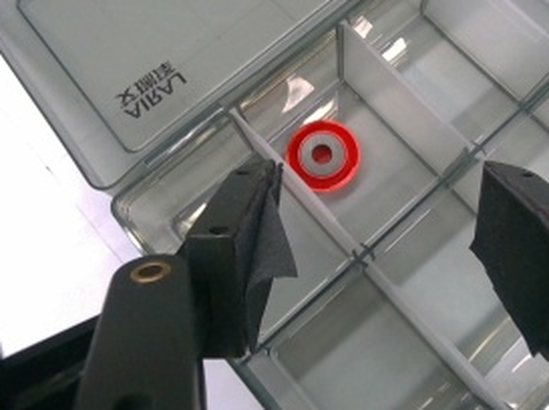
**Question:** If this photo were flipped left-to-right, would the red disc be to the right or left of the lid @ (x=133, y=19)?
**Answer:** left

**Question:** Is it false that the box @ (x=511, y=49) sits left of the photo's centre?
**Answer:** yes

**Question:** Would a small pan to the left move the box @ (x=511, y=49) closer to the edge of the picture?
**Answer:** yes

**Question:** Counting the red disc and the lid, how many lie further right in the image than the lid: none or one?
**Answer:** one

